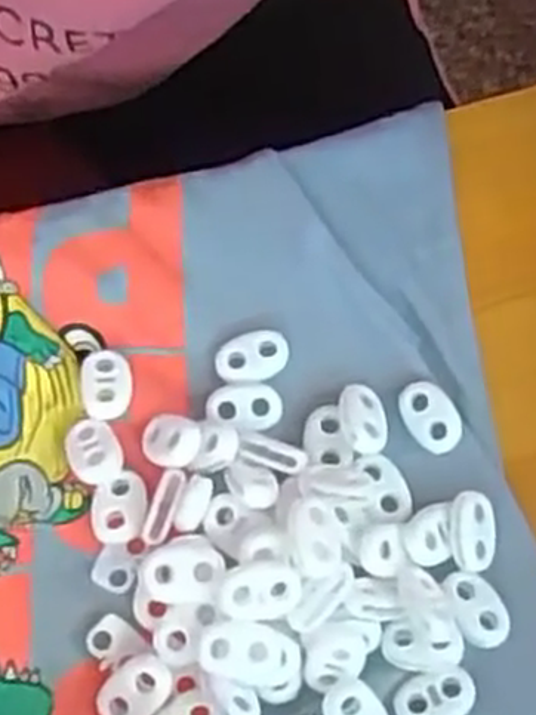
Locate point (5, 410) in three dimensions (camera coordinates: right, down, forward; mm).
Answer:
(-80, 16, 331)

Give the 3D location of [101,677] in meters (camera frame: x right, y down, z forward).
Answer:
(-0.046, 0.089, 0.304)

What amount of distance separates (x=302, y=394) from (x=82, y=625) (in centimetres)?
9.2

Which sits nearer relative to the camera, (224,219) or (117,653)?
(117,653)

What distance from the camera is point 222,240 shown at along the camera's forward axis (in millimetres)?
346

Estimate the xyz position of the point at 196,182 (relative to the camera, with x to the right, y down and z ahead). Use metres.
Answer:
(-0.024, -0.058, 0.353)

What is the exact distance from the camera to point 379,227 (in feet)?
1.130

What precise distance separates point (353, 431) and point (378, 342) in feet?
0.105

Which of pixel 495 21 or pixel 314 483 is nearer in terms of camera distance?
pixel 314 483

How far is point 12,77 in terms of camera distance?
339 millimetres

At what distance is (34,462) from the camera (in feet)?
1.067

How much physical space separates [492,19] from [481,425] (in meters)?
0.752

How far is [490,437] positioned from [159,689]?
0.119 meters

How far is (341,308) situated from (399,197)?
0.146 feet

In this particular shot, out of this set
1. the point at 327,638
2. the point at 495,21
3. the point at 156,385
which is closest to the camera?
the point at 327,638

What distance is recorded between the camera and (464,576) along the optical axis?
0.305m

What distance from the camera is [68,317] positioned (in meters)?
0.340

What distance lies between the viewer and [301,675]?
299mm

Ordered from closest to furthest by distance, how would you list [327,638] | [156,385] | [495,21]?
[327,638] → [156,385] → [495,21]

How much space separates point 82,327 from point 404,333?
10.1 cm

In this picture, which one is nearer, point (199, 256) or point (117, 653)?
point (117, 653)

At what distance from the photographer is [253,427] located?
324 mm

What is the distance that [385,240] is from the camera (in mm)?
343
